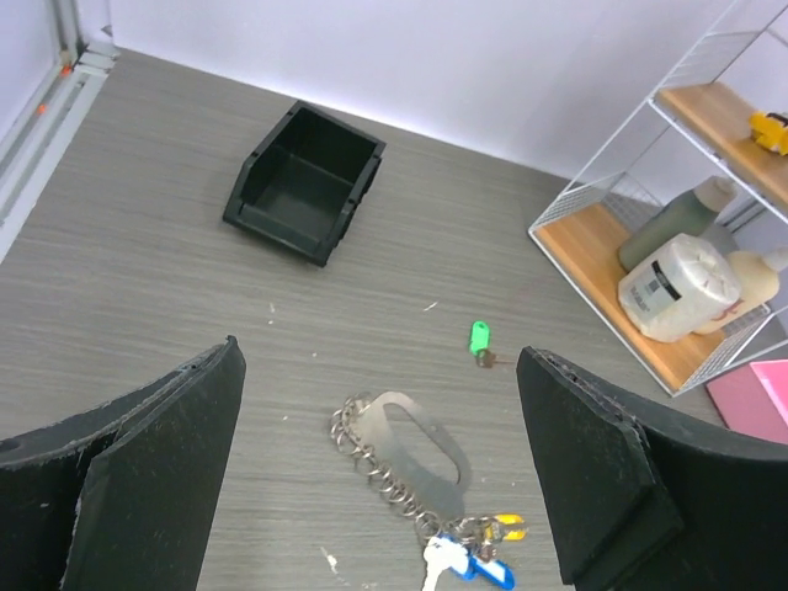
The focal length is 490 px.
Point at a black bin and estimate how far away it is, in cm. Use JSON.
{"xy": [304, 182], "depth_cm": 61.3}
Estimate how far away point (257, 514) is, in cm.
39.2
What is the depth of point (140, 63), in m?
0.636
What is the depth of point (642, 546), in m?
0.080
